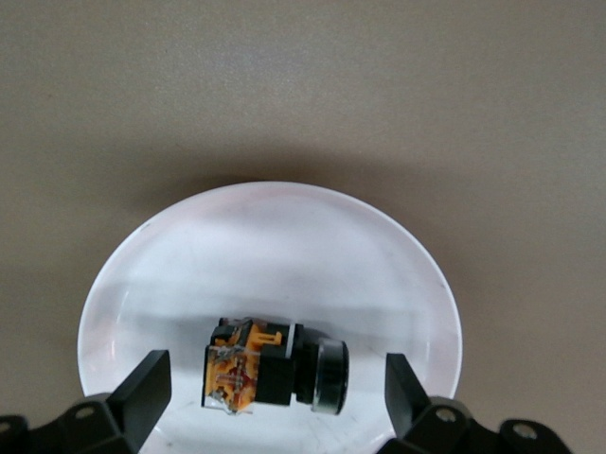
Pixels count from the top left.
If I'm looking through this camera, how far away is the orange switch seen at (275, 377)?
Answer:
Close to 16.6 cm.
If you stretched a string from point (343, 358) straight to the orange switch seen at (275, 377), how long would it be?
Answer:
Roughly 3.3 cm.
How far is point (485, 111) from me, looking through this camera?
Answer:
16.6 cm from the camera.
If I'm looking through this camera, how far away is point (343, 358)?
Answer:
It's roughly 17.4 cm from the lens.
